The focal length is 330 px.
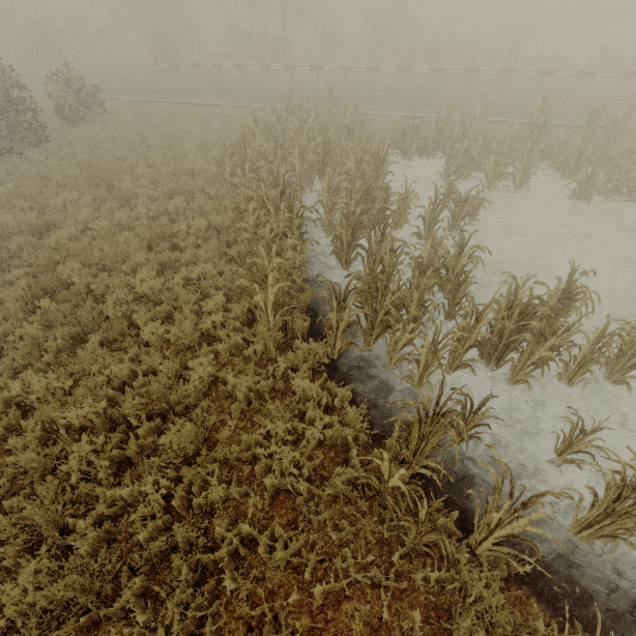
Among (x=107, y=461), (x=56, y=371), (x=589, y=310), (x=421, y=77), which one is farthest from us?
(x=421, y=77)

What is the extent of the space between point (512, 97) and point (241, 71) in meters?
18.9

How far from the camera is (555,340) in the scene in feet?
15.7

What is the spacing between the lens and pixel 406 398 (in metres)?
5.65

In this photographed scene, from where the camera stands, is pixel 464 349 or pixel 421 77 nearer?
pixel 464 349

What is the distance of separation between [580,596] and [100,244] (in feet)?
36.7

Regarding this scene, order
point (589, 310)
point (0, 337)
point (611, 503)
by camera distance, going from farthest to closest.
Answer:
point (589, 310) → point (0, 337) → point (611, 503)

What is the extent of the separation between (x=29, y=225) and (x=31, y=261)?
5.29 ft

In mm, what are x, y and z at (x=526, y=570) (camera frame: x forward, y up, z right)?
(3656, -2806, 2321)

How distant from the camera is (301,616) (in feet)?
11.9

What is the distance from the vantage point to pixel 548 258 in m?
9.15

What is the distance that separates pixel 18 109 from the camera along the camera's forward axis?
1402cm

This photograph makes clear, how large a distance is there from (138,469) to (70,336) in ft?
11.1

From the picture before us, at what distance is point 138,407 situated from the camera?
510cm

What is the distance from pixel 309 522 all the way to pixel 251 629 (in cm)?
118

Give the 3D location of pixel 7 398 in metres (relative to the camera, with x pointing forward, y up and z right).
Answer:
(5.59, -1.36, -5.23)

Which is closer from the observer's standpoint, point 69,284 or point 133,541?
point 133,541

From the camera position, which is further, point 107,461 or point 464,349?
point 464,349

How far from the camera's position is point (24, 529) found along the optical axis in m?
4.35

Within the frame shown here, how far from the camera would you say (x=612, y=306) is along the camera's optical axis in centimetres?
773

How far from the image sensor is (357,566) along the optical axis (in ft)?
12.9

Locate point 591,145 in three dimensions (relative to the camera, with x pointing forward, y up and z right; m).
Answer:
(10.79, 5.60, 8.91)
